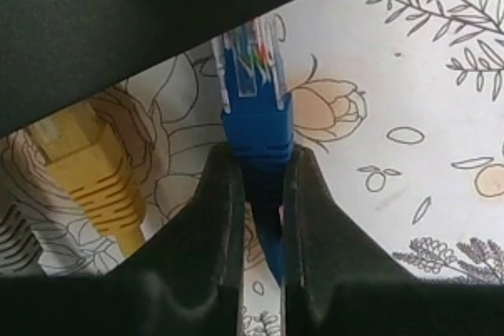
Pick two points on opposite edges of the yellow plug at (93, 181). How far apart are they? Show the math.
Real size ≈ 1.4 cm
Edges: (71, 195), (129, 162)
Size in the image = √((129 − 71)² + (195 − 162)²) = 67 px
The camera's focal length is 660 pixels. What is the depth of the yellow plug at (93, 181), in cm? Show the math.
Depth = focal length × real size / size in the image = 660 × 1.4 / 67 = 13.8 cm
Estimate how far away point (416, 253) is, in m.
0.17
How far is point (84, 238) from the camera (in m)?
0.16
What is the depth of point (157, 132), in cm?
14.9
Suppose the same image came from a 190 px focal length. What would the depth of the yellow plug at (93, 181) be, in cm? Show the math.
Depth = focal length × real size / size in the image = 190 × 1.4 / 67 = 4.0 cm
